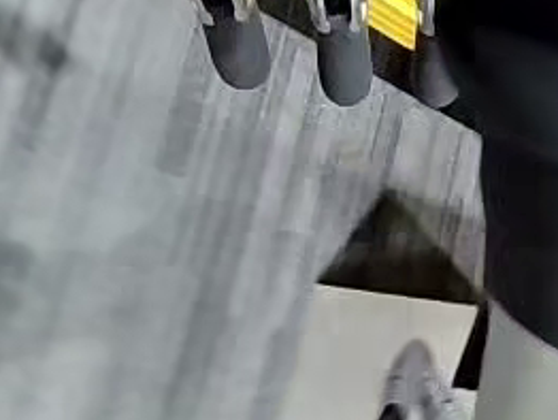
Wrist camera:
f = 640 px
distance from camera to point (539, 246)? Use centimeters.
~8 centimeters
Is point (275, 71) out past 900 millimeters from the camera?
no
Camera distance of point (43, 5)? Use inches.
~25 inches
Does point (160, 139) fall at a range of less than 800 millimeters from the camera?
yes
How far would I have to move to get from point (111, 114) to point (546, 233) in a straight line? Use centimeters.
~60 centimeters
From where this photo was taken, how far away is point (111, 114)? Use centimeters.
~65 centimeters
